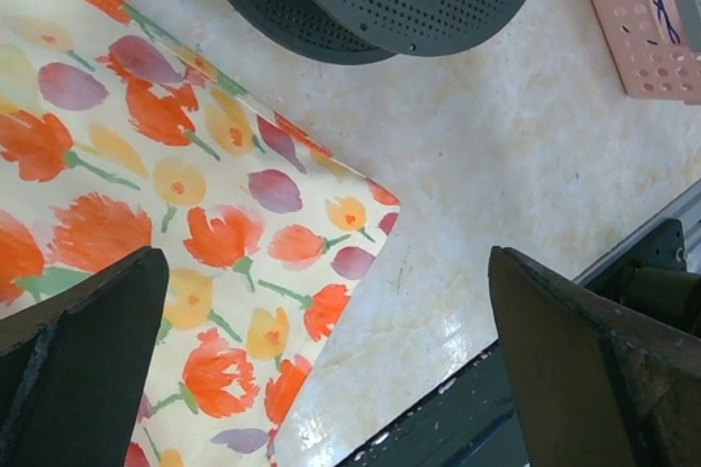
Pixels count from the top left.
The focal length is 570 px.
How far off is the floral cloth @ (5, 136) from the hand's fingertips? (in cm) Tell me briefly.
Right now, the floral cloth @ (5, 136) is 15.6 centimetres from the gripper tips.
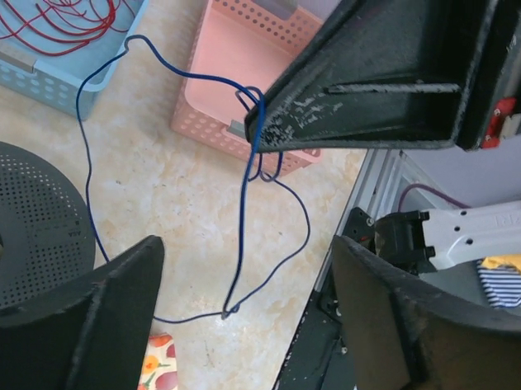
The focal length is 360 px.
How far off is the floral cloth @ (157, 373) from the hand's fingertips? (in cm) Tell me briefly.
Right now, the floral cloth @ (157, 373) is 27.5 centimetres from the gripper tips.
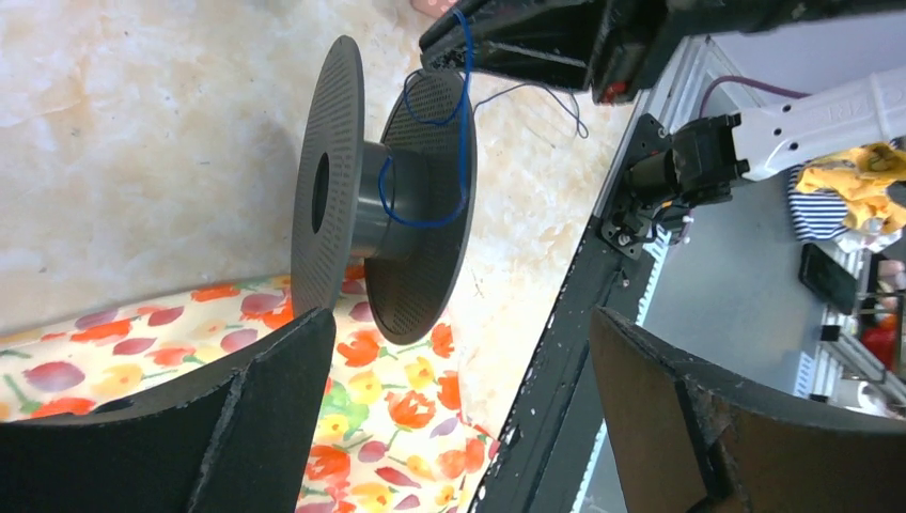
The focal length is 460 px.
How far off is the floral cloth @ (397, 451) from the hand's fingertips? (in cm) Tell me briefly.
Right now, the floral cloth @ (397, 451) is 29.6 centimetres from the gripper tips.
